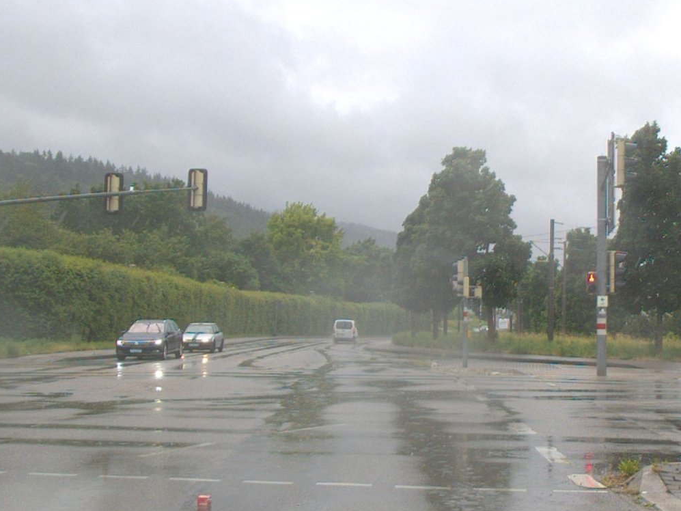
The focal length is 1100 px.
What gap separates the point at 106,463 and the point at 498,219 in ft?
139

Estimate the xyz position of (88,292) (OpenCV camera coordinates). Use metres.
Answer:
(-12.00, 1.72, 53.30)

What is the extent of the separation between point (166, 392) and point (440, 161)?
35189mm

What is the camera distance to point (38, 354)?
140 feet

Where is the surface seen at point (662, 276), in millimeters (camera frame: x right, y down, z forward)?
(13578, 825, 45865)

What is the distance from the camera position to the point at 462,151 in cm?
5431

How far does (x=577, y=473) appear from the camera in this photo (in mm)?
10636

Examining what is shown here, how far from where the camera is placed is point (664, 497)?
9.20 meters

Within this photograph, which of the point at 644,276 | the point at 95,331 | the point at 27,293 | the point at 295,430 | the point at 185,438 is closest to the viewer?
the point at 185,438

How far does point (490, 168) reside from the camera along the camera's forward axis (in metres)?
53.2

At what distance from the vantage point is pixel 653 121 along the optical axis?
147 ft

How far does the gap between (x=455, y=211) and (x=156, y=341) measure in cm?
1741

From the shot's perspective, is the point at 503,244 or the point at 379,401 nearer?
the point at 379,401

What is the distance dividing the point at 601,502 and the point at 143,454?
5.27m

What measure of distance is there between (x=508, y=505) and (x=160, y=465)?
13.2 feet

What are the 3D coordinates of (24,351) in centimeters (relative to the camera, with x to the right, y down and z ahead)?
(-1208, 352, 4282)

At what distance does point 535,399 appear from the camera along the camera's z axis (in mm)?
20583

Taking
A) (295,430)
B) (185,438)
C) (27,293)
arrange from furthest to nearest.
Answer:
1. (27,293)
2. (295,430)
3. (185,438)

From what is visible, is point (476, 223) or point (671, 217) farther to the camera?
point (476, 223)

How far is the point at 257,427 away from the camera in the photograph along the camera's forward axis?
1530cm

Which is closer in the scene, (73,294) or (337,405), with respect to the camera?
(337,405)

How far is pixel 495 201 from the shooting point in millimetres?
52574

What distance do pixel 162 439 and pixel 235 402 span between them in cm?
587
